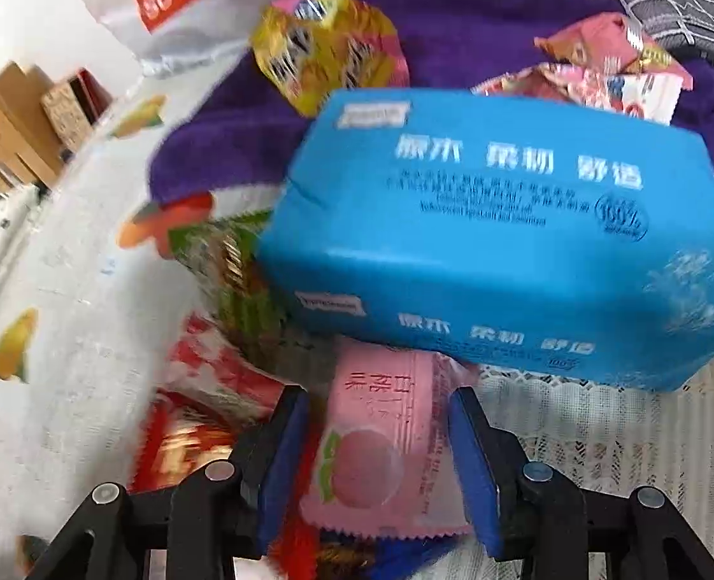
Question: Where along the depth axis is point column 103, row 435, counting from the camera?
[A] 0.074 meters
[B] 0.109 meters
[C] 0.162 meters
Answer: C

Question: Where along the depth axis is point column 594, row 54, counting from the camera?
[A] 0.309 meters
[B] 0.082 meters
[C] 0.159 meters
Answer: C

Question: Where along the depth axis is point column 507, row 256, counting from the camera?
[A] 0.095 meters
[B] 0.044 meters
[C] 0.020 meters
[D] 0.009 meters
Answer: A

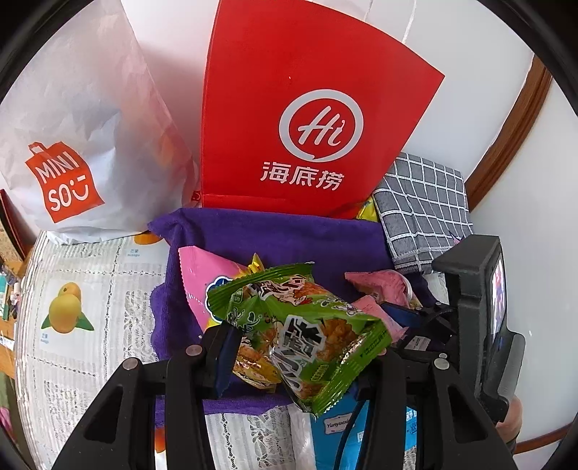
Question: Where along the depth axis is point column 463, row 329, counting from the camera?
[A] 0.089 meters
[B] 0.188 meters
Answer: A

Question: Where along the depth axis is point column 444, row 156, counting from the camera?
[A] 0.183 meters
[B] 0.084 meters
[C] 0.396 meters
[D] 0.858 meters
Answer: C

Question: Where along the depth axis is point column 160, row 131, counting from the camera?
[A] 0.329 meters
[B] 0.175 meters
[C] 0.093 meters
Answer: B

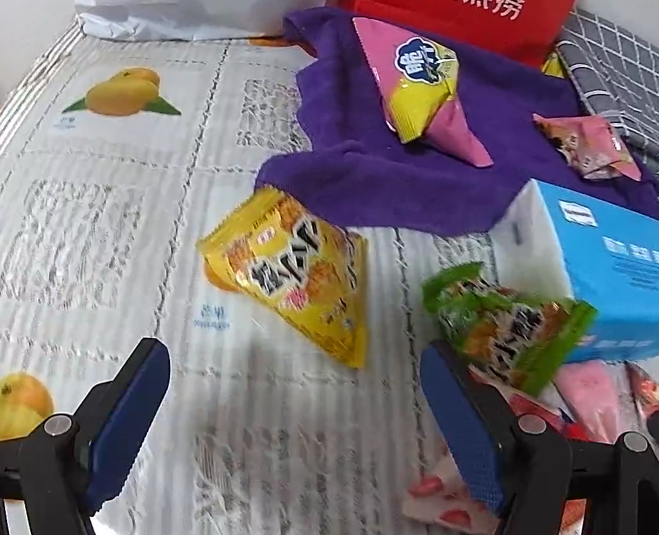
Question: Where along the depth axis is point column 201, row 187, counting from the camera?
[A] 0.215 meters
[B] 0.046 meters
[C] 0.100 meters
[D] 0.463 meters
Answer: A

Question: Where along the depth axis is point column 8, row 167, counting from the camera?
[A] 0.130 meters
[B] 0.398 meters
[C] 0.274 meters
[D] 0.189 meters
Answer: D

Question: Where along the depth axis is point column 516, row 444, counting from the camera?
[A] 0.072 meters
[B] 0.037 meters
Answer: A

